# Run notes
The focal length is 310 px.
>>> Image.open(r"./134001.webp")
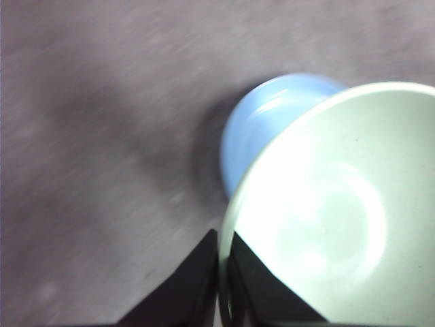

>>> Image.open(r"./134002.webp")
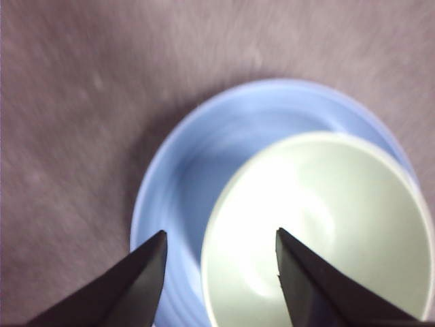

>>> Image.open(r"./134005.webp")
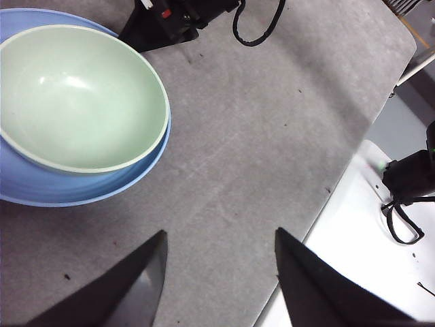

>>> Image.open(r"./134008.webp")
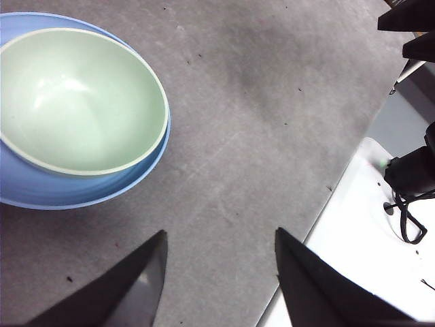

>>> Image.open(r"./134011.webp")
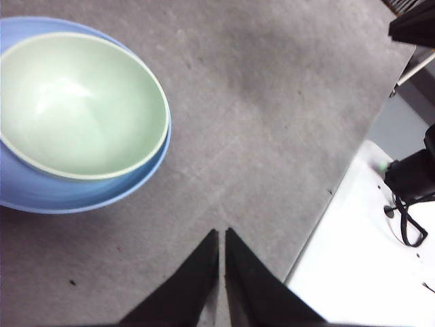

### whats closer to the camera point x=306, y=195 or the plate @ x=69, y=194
the plate @ x=69, y=194

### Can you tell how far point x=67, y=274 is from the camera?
248 millimeters

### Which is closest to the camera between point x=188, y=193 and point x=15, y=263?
point x=15, y=263

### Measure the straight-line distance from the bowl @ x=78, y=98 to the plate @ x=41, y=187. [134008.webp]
99 millimeters

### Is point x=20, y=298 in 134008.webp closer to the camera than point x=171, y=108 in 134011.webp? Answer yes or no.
yes

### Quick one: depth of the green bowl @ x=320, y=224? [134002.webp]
221 millimeters

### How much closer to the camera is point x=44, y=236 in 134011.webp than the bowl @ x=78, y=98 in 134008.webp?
42 millimeters

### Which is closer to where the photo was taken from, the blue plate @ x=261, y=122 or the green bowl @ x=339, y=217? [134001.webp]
the green bowl

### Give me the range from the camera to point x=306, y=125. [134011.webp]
455 millimeters

